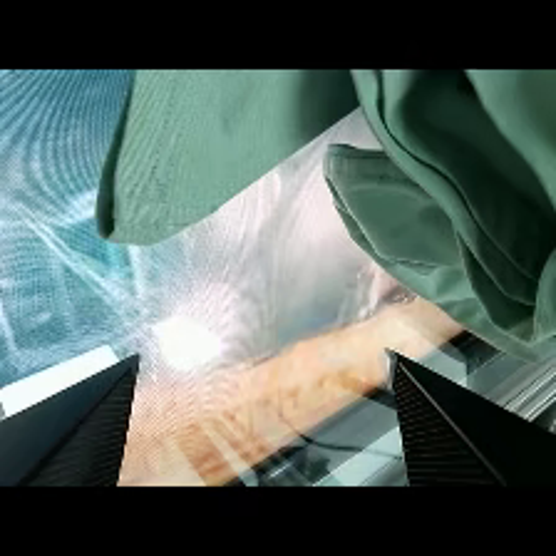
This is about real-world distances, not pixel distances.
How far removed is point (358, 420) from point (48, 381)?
8.47 inches

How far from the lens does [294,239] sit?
0.820 feet

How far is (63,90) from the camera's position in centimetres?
16.2

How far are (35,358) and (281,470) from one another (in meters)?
0.183

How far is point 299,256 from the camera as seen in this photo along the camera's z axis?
0.257 m

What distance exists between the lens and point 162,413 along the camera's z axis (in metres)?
0.255

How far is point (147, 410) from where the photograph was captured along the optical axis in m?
0.247

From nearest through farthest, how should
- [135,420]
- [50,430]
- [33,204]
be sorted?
1. [50,430]
2. [33,204]
3. [135,420]

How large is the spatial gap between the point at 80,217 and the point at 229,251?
0.063 metres

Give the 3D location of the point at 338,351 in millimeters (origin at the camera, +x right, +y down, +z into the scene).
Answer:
(42, 33, 314)

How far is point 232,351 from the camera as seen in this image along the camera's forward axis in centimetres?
26.1

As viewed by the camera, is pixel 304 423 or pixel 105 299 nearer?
pixel 105 299

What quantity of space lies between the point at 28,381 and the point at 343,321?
15.9 centimetres

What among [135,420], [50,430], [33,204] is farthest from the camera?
[135,420]

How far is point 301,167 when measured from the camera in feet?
0.764

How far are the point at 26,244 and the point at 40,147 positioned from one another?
2.9 centimetres

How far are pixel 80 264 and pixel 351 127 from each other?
12.0 cm

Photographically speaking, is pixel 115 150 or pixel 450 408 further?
pixel 115 150

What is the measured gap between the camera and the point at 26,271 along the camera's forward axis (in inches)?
7.11

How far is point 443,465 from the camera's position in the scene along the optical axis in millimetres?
92

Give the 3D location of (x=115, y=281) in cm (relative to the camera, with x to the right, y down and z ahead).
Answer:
(-4.9, -0.2, 20.3)

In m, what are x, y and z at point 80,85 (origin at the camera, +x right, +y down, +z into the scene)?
(-0.049, -0.056, 0.164)
